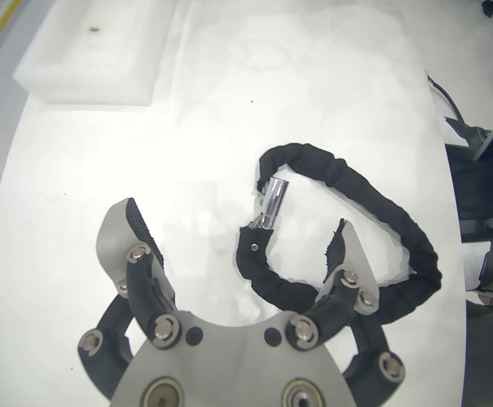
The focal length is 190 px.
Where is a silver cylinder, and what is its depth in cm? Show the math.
Location: (276, 188)
Edge pixels: (261, 227), (278, 178)
Span in pixels = √((278 − 261)² + (227 − 178)²) = 52 px
Real span ≈ 4.9 cm
Depth = focal length × real span ÷ span in pixels = 190 × 4.9 ÷ 52 = 17.9 cm
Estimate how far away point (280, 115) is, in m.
0.236
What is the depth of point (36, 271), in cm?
19.0
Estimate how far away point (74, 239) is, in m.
0.199
